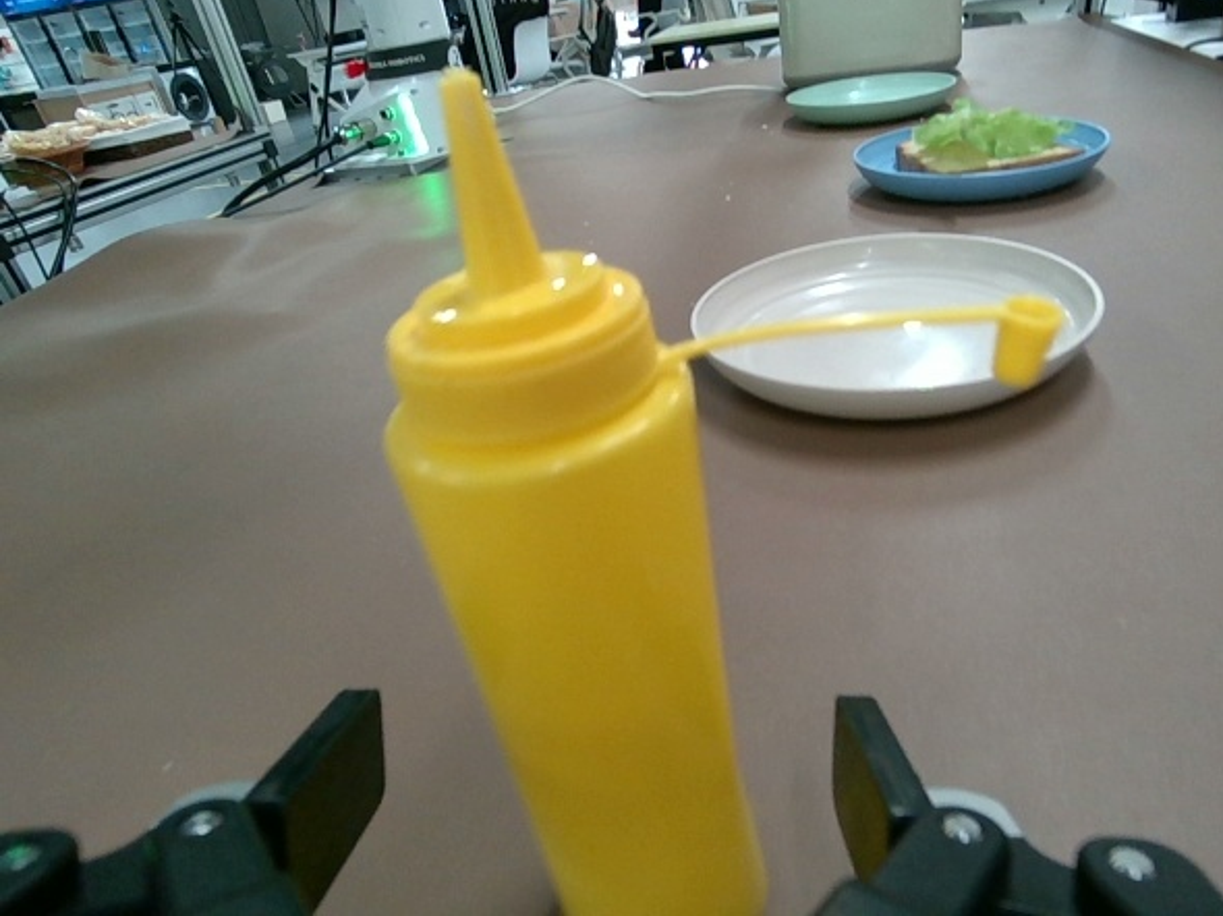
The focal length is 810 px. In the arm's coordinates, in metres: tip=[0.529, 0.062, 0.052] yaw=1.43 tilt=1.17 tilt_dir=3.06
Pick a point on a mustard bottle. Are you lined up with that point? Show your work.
Mustard bottle: at (571, 585)
Going straight down, the gripper lands at: (661, 873)
Error right in the picture ~ 0.006 m (as if seen from straight overhead; perspective puts the point's pixel left of the landing spot)
Error up in the picture ~ -0.028 m (as if seen from straight overhead; perspective puts the point's pixel above the landing spot)
Picture right, in the arm's axes = (cos(yaw), sin(yaw)) = (cos(1.43), sin(1.43)) = (0.140, 0.990)
Picture up, in the arm's axes = (-sin(yaw), cos(yaw)) = (-0.990, 0.140)
Move = error right * picture right + error up * picture up = 0.006 * (0.140, 0.990) + (-0.028) * (-0.990, 0.140) = (0.029, 0.002) m
Target = tip + move = (0.529, 0.062) + (0.029, 0.002) = (0.558, 0.064) m
Distance to move = sqrt(0.029**2 + 0.002**2) = 0.029 m
Lined up (within 0.02 m)? 0.029 >= 0.02, so no
